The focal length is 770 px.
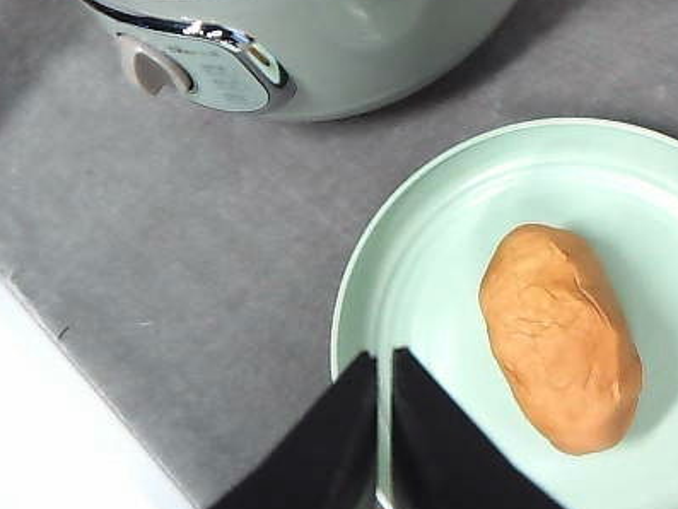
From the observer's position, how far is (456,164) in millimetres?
363

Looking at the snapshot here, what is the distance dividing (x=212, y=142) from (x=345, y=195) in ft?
0.30

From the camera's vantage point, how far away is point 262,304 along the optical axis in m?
0.41

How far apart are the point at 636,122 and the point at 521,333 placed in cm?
13.1

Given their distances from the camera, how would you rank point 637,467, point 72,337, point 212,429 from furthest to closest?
1. point 72,337
2. point 212,429
3. point 637,467

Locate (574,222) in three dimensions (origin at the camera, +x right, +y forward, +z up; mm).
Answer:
(109, 352, 14)

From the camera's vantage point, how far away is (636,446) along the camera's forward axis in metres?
0.32

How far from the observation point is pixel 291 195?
41.8 cm

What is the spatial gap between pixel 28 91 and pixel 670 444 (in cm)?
43.1

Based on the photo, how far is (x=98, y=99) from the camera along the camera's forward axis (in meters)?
0.49

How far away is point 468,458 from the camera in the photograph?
90 millimetres

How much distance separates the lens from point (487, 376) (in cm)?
34.9

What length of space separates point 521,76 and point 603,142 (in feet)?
0.22

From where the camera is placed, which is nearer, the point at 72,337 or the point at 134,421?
the point at 134,421

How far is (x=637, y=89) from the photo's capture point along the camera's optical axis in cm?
36.5

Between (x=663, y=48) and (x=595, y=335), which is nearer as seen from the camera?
(x=595, y=335)

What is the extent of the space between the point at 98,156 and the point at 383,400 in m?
0.39

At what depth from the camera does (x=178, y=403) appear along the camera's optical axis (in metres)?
0.41

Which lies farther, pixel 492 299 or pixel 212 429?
pixel 212 429

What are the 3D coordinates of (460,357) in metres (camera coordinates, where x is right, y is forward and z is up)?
(0.056, 0.356, -0.047)

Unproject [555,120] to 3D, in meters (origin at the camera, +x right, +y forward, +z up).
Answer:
(0.100, 0.347, 0.062)

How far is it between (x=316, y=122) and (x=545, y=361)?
194mm

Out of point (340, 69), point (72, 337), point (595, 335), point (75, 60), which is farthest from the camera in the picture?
point (75, 60)
